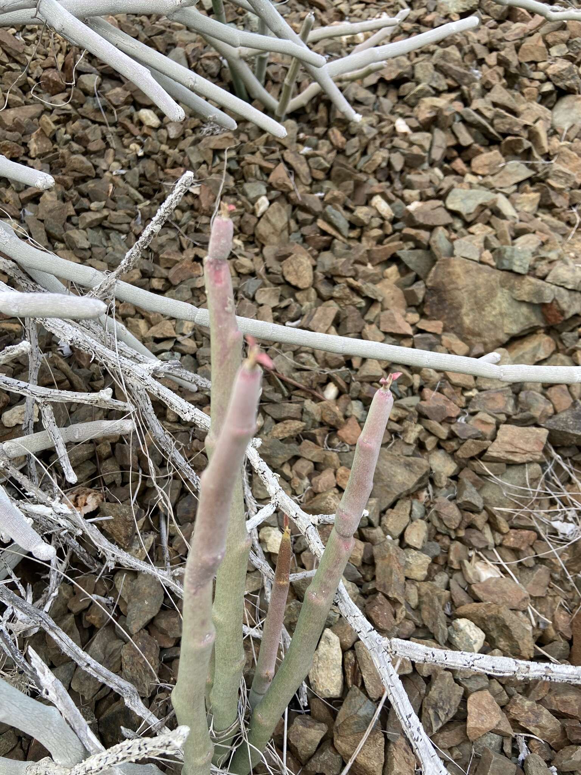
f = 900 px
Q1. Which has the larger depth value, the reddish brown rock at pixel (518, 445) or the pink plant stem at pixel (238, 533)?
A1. the reddish brown rock

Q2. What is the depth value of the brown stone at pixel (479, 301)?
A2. roughly 0.937 metres

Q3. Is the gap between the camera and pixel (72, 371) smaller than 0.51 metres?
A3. no

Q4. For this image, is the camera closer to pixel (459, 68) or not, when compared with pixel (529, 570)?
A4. no

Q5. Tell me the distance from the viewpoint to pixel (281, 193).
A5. roughly 0.980 metres

